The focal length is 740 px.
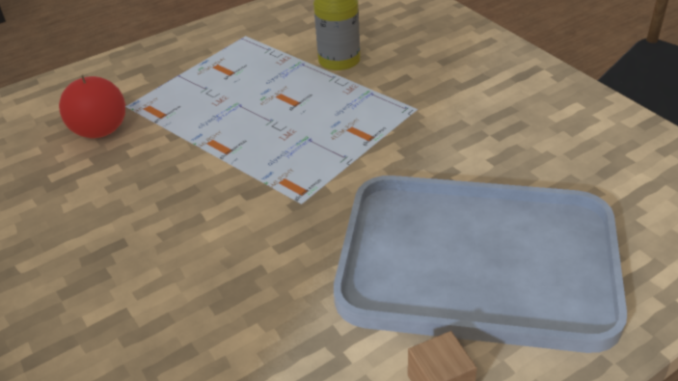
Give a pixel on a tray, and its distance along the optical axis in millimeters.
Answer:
(482,263), 706 millimeters

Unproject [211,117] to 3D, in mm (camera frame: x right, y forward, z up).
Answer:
(-155, 910, 89)

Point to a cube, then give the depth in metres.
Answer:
(441, 371), 0.577 metres

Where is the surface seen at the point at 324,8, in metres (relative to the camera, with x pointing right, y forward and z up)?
(-0.018, 0.920, 0.226)

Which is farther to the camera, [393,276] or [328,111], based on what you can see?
[328,111]

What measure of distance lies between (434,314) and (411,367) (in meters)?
0.073

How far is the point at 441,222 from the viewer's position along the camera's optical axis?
0.751 metres

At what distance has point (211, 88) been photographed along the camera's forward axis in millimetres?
957

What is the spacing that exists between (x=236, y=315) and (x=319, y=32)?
420 millimetres

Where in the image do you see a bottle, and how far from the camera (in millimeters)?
(337,22), 927 millimeters

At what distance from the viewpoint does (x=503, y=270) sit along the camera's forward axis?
69.8 cm

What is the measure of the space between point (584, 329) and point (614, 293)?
0.047m

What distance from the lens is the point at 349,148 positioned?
85.2 cm

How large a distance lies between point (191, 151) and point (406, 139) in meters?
0.248

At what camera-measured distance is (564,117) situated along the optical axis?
87.5cm

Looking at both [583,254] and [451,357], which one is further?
[583,254]

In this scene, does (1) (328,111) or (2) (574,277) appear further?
(1) (328,111)

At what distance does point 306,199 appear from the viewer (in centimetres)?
79.1

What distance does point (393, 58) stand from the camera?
0.989 meters

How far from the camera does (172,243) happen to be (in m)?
0.753
